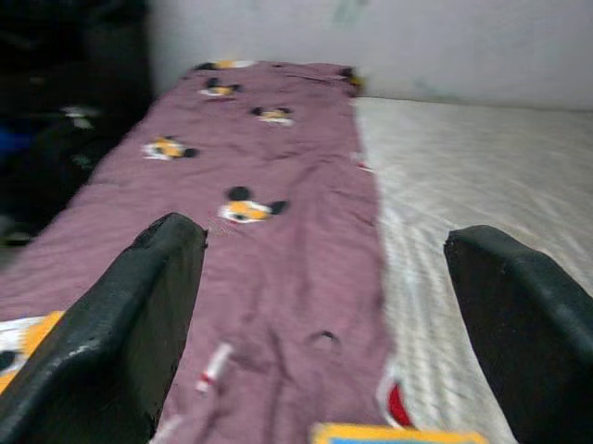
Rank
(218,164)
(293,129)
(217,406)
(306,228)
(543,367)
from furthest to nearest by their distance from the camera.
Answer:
(293,129) > (218,164) > (306,228) > (217,406) > (543,367)

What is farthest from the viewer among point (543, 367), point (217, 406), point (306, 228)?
point (306, 228)

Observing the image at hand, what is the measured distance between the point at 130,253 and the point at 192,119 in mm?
1056

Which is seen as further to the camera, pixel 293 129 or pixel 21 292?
pixel 293 129

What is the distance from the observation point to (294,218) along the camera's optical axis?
2.375 feet

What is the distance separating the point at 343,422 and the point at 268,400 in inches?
3.45

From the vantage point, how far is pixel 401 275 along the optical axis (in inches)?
25.25

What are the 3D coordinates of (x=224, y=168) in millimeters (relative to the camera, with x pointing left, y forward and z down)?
(165, 870, -114)

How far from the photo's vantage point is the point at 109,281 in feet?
0.215

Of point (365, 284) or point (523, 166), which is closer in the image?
point (365, 284)

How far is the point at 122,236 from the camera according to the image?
667mm

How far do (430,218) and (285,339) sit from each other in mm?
445

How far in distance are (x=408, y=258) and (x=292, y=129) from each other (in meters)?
0.535

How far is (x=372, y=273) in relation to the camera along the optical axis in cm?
59.2

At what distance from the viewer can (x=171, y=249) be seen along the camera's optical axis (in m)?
0.078

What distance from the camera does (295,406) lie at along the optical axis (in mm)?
405

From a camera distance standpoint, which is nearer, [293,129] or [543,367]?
[543,367]

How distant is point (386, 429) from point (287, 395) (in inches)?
4.49

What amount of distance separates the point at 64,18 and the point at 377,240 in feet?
3.092

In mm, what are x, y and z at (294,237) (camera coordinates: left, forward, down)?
(4, 680, 34)

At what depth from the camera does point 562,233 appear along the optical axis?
0.757m

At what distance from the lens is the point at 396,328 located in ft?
1.809

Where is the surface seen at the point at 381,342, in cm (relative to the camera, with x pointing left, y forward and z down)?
(-11.1, 49.4, 16.4)
